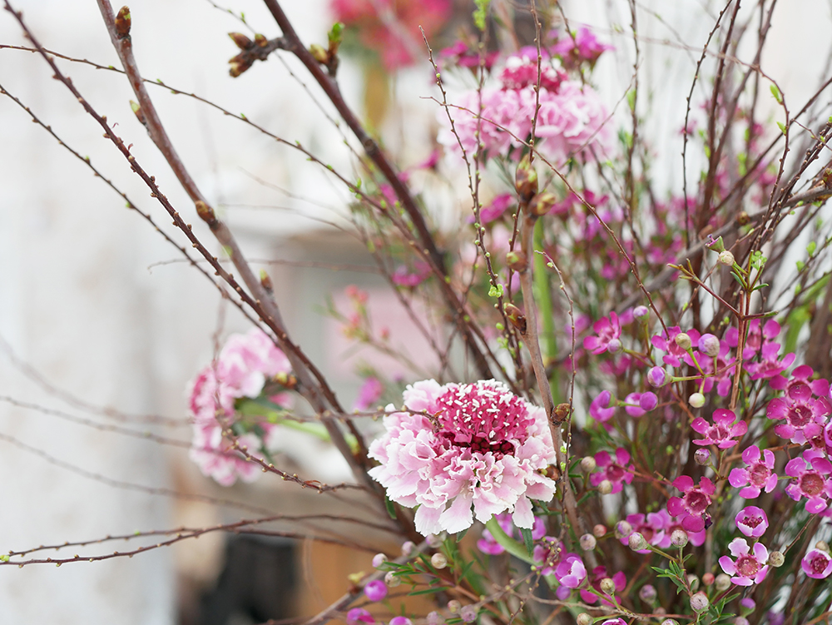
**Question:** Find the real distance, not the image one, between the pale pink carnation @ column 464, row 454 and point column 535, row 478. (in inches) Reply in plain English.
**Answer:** Measured point to point, the pale pink carnation @ column 464, row 454 and point column 535, row 478 are 1.0 in apart.

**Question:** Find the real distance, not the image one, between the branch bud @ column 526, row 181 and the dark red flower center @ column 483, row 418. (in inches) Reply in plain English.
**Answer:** Measured point to point, the branch bud @ column 526, row 181 and the dark red flower center @ column 483, row 418 are 3.6 in apart.

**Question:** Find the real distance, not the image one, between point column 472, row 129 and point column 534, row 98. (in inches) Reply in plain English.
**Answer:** Measured point to point, point column 472, row 129 and point column 534, row 98 are 1.2 in apart.

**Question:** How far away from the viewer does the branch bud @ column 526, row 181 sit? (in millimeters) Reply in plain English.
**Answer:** From the viewpoint of this photo, the branch bud @ column 526, row 181 is 252 mm away.

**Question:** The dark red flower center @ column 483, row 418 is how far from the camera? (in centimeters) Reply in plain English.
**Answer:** The estimated depth of the dark red flower center @ column 483, row 418 from the camera is 30.6 cm.

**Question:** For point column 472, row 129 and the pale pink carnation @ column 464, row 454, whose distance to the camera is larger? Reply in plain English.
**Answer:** Of point column 472, row 129 and the pale pink carnation @ column 464, row 454, the camera is farther from point column 472, row 129.

